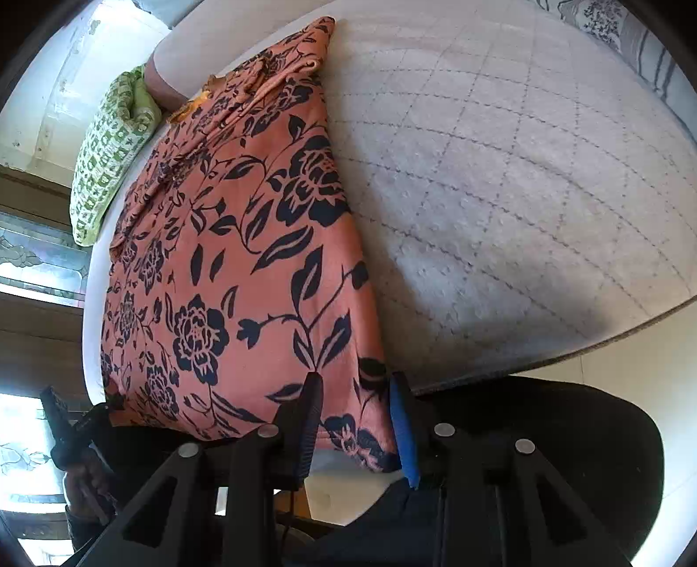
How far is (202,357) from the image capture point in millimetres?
163

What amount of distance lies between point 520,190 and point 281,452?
13.5cm

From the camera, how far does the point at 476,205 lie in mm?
108

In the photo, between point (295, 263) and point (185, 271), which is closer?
point (295, 263)

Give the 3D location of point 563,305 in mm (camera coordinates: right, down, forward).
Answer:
(87, 6, 85)

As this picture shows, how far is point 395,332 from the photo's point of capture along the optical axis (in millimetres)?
122

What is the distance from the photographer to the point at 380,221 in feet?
0.43

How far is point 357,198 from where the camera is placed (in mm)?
139

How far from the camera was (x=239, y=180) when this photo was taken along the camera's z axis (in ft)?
0.62

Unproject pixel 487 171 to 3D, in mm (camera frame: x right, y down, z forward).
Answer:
(64, -54, 108)

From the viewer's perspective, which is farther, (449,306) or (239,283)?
(239,283)

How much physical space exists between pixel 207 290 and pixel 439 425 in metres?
0.17

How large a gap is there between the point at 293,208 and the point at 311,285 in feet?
0.17

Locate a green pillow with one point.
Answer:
[109,152]

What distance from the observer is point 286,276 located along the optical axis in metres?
0.14

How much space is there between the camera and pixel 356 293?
0.12m

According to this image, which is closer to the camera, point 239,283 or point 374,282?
point 374,282

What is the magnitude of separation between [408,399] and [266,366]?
0.08 meters
